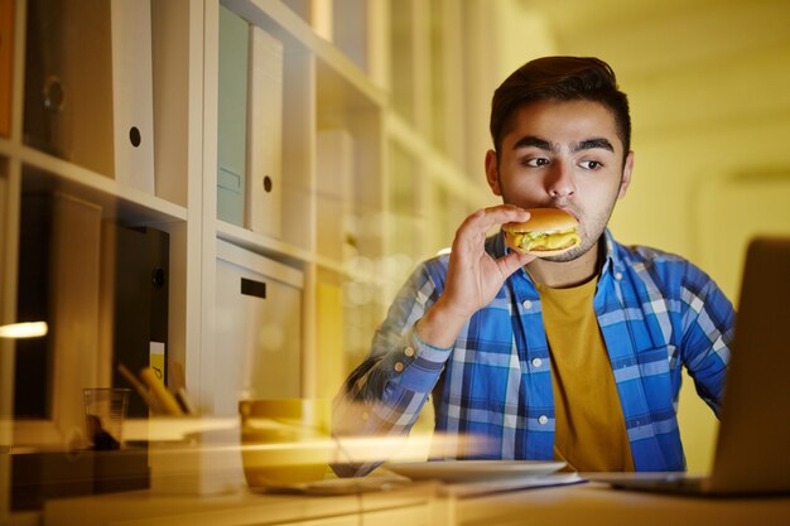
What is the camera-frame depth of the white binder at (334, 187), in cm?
192.7
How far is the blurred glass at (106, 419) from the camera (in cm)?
97.1
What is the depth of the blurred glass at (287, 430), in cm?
81.4
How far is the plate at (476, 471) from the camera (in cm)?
69.5
